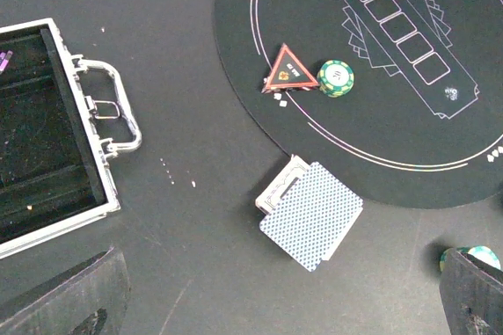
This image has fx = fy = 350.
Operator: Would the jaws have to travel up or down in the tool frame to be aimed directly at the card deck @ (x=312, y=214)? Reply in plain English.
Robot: It's down in the gripper's frame.
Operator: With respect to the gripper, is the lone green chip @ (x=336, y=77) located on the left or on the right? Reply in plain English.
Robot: Right.
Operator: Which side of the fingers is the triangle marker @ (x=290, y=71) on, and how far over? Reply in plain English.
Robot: Roughly 0.4 cm right.
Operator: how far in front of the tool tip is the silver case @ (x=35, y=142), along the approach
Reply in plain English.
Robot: Estimated 22.1 cm.
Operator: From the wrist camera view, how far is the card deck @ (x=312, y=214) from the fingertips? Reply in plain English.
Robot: Roughly 23.3 cm.
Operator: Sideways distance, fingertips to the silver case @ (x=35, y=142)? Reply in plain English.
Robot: Best guess: 23.8 cm left.
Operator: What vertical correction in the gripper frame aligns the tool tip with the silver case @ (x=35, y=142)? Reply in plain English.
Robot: Shift 5.9 cm down.
